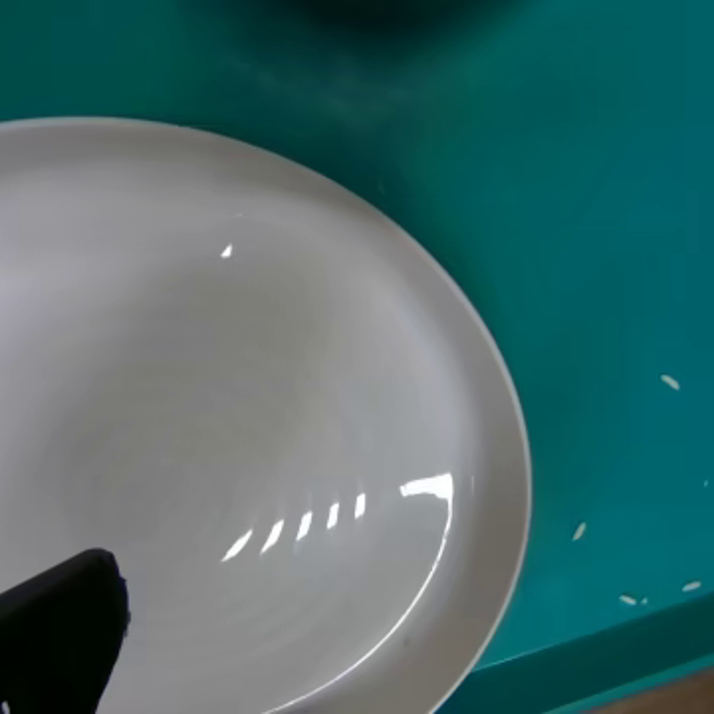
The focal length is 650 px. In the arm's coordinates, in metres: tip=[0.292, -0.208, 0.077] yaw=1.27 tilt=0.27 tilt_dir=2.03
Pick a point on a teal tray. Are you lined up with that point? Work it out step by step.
Teal tray: pixel (554, 127)
Going straight down, the gripper lands at: (372, 408)
Offset right in the picture ≈ 0.046 m
Offset up in the picture ≈ 0.071 m
Picture right, in the arm's axes = (cos(yaw), sin(yaw)) = (cos(1.27), sin(1.27)) = (0.296, 0.955)
Picture up, in the arm's axes = (-sin(yaw), cos(yaw)) = (-0.955, 0.296)
Move = offset right * picture right + offset up * picture up = 0.046 * (0.296, 0.955) + 0.071 * (-0.955, 0.296) = (-0.054, 0.065) m
Goal = tip + move = (0.292, -0.208) + (-0.054, 0.065) = (0.238, -0.143) m
Length of the move = sqrt((-0.054)^2 + 0.065^2) = 0.085 m
Lined up (within 0.02 m)? 0.085 >= 0.02, so no
